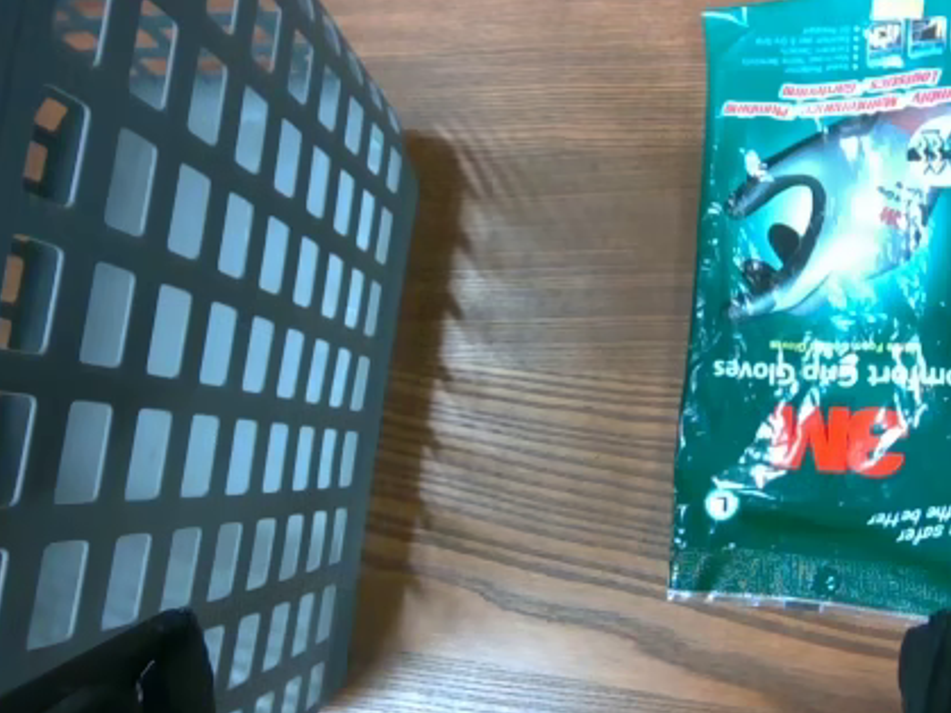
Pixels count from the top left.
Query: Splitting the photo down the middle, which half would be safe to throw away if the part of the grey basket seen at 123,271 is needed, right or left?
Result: right
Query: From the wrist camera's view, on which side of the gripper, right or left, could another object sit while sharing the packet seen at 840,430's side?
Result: right
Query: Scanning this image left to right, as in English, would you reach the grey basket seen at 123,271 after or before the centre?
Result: before
